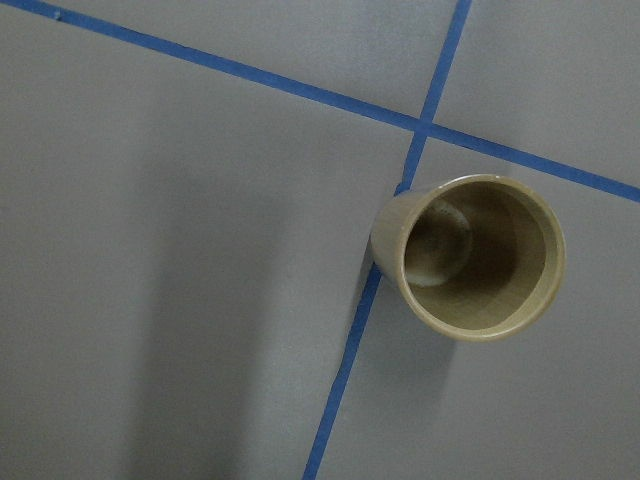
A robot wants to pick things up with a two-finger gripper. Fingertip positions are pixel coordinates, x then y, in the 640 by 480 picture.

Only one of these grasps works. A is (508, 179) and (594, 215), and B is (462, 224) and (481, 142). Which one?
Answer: B

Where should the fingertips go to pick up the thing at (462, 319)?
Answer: [[371, 272], [512, 341]]

